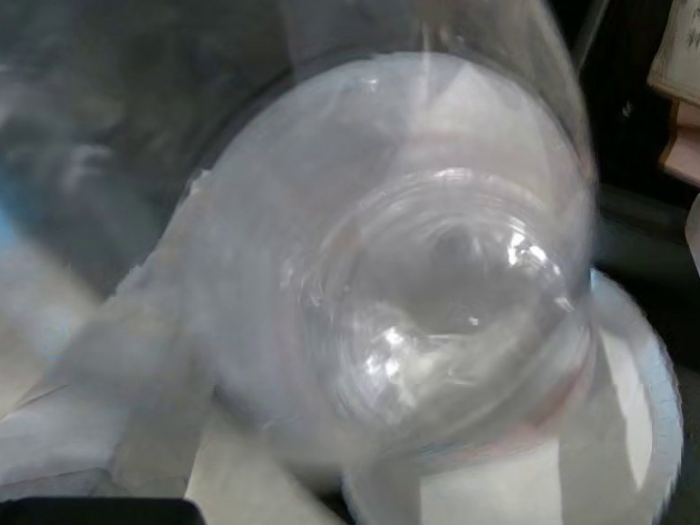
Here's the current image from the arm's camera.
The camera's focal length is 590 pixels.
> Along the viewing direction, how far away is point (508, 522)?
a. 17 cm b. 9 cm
a.
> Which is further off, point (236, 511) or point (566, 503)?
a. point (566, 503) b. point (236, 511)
b.
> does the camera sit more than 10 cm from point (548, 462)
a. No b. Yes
b.
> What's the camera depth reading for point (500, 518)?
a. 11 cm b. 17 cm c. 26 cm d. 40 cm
b.
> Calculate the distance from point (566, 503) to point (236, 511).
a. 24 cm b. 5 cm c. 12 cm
c.
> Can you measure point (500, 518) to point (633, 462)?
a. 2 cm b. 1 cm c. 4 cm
c.
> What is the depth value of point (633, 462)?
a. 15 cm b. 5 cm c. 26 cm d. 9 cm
a.
